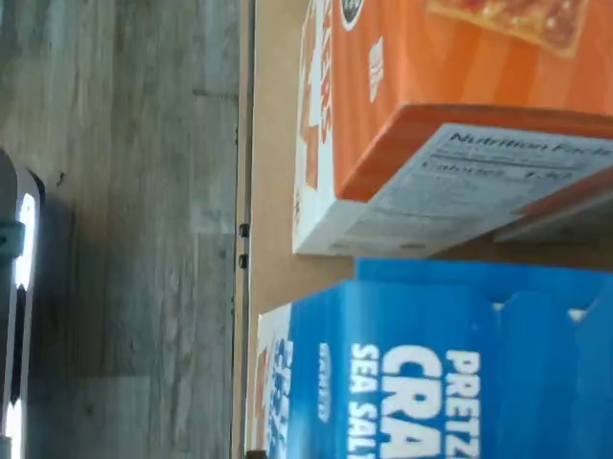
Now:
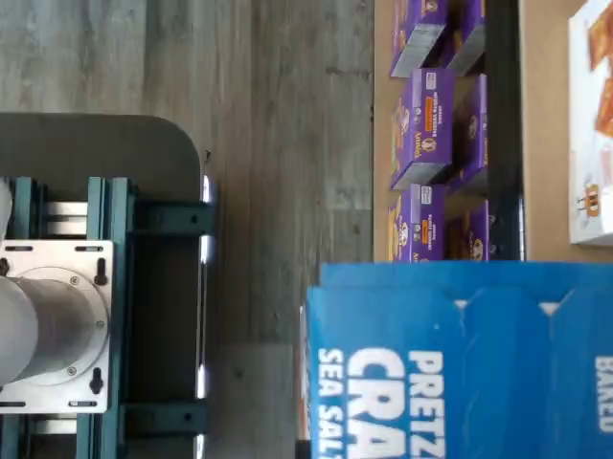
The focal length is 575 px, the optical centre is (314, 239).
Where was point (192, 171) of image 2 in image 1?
[6, 188]
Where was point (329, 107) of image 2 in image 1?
[196, 129]
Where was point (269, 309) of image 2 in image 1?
[126, 338]
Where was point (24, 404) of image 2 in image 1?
out of view
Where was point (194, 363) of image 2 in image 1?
[3, 398]
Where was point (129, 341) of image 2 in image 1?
out of view
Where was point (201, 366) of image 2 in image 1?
[18, 401]
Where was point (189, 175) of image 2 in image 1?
[2, 192]
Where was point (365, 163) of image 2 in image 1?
[232, 186]
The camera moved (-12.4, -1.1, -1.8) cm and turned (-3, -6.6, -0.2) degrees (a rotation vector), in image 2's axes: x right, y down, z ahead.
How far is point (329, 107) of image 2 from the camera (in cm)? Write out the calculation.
Match in image 1: (196, 129)
Lens distortion: small
Corrected for the turn = (196, 129) rotated by (3, 6.6, 0.2) degrees = (263, 99)
Parallax in x = 263 - 329 = -66 px
Pixels from centre = 263 - 314 = -51 px
Depth = (focal length * move right - pixels from centre * move ahead) / parallax = (575 * (-12.4) - (-51) * (-1.8)) / (-66) = (-7130 - 91.8) / (-66) = -7221.8 / (-66) = 109.4 cm
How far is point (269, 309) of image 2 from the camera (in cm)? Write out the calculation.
Match in image 1: (126, 338)
Lens distortion: small
Corrected for the turn = (126, 338) rotated by (3, 6.6, 0.2) degrees = (198, 304)
Parallax in x = 198 - 269 = -71 px
Pixels from centre = 198 - 314 = -116 px
Depth = (focal length * move right - pixels from centre * move ahead) / parallax = (575 * (-12.4) - (-116) * (-1.8)) / (-71) = (-7130 - 208.8) / (-71) = -7338.8 / (-71) = 103.4 cm
